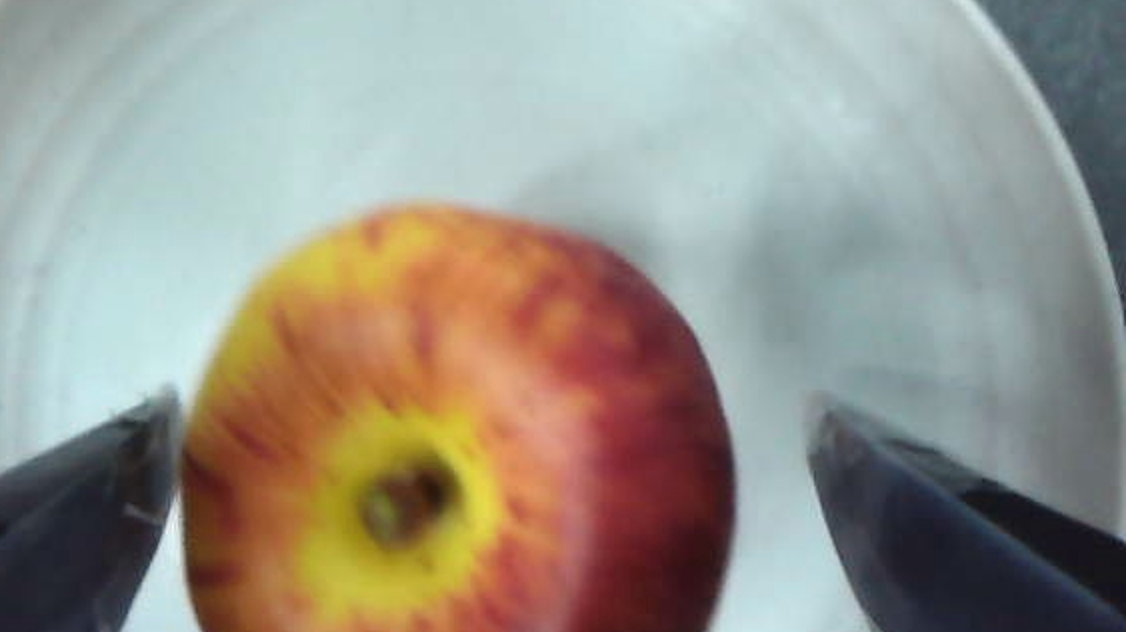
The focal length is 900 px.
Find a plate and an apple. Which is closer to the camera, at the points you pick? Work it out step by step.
Plate: at (547, 27), depth: about 17.0 cm
Apple: at (457, 459), depth: about 9.6 cm
Comparison: 9.6 < 17.0
Answer: apple
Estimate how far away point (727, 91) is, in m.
0.160
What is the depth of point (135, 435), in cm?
11.4
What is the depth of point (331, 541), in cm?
9.6
